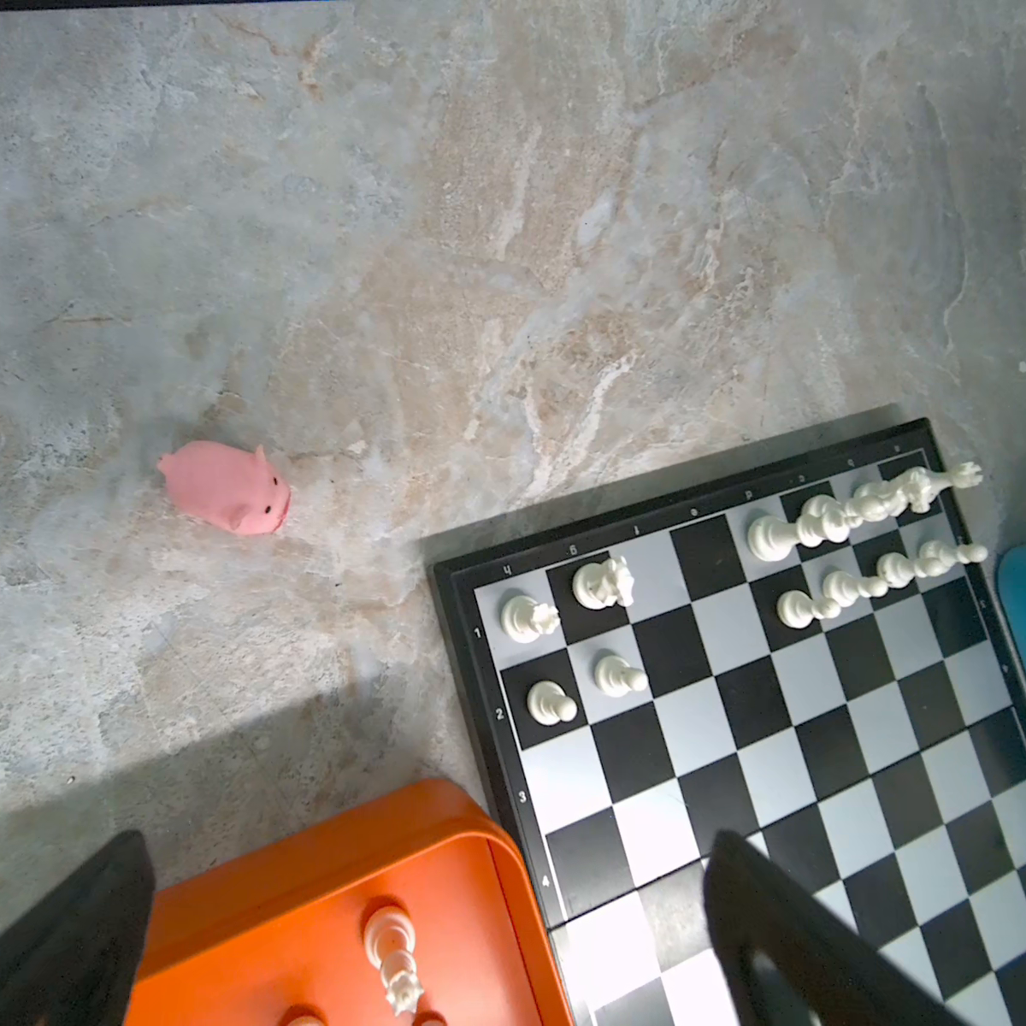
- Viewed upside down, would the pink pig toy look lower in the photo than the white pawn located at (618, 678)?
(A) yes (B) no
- A
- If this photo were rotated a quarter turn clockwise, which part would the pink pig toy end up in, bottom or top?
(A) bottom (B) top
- B
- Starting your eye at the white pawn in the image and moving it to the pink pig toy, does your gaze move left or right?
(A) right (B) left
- B
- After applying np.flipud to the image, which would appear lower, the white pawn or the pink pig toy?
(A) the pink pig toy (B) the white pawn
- A
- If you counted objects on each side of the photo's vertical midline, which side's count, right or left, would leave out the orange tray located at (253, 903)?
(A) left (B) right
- B
